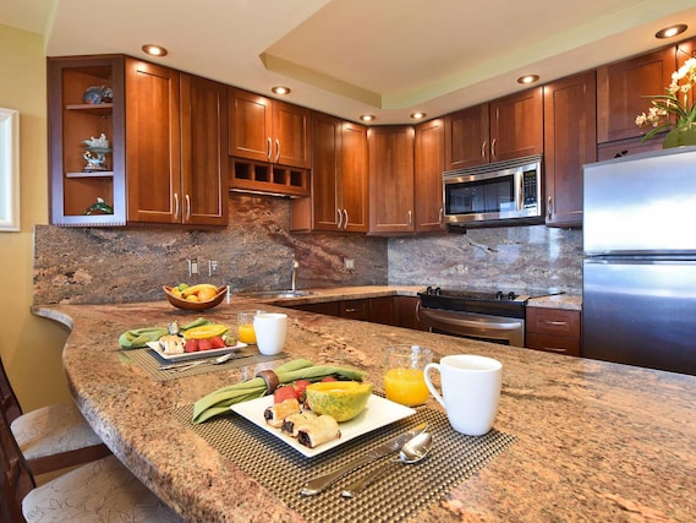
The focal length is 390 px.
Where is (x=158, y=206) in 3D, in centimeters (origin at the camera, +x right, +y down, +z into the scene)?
(-117, -34, 241)

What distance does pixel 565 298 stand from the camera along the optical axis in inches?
106

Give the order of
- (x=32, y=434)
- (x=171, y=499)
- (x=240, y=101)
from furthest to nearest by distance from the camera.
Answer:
(x=240, y=101) → (x=32, y=434) → (x=171, y=499)

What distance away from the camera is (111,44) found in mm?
2139

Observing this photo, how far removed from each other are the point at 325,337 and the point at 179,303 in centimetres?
100

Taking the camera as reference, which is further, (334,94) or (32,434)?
(334,94)

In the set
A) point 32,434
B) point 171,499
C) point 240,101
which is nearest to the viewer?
point 171,499

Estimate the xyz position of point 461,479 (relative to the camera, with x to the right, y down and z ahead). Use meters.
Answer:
(0.15, 0.28, 0.51)

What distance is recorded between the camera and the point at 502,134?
3000 millimetres

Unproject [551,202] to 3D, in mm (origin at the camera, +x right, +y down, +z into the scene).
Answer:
(1412, -409, 2763)

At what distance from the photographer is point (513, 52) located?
8.65 feet

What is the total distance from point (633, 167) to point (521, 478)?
209cm

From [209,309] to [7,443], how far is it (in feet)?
3.61

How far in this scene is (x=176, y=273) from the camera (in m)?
2.78

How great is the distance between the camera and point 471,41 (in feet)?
8.20

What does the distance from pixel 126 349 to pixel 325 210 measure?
2321 mm

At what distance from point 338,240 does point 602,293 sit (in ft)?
7.33

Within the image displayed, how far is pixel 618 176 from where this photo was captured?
2081 mm

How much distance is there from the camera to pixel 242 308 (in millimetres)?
2275

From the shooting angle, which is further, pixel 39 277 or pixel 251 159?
pixel 251 159

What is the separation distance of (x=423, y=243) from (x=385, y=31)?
6.65 ft

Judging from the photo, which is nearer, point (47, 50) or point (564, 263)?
point (47, 50)

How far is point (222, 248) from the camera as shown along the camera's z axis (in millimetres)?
3015
